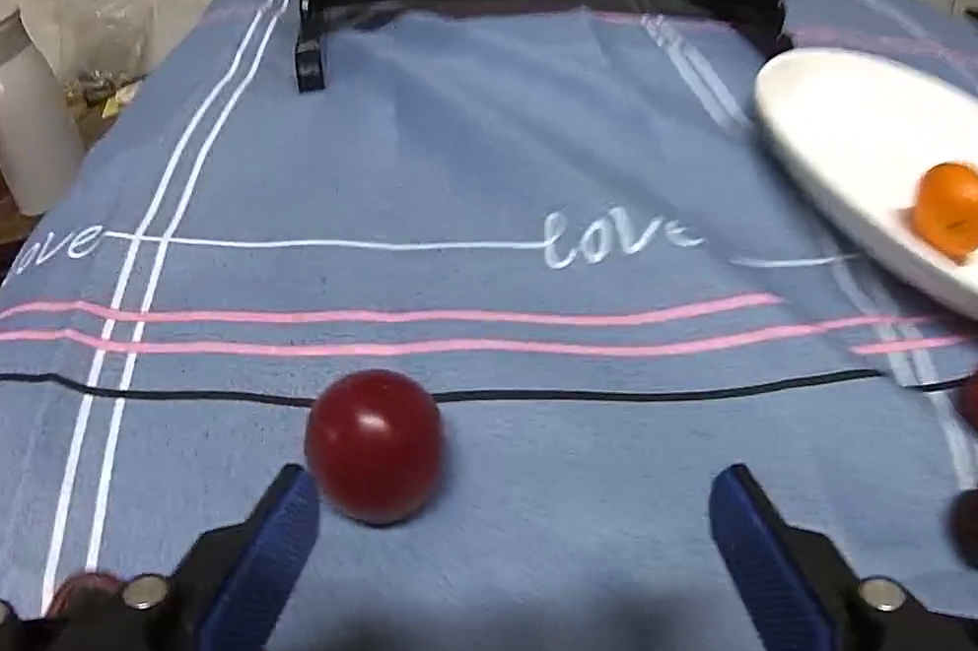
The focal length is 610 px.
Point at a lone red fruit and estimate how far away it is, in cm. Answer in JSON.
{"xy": [374, 445], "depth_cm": 14.6}
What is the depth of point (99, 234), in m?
0.216
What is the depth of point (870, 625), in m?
0.065
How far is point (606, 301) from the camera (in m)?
0.221
